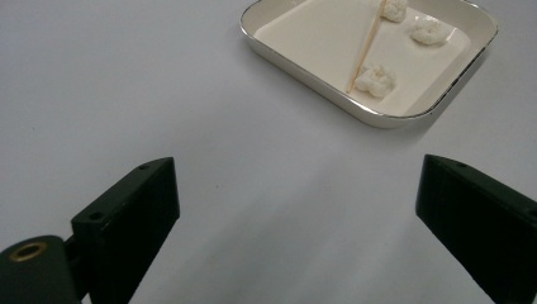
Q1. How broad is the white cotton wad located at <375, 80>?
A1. Best guess: 2.3 cm.

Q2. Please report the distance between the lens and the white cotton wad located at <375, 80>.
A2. The camera is 17.8 cm from the white cotton wad located at <375, 80>.

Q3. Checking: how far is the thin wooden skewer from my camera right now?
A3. 20.7 cm.

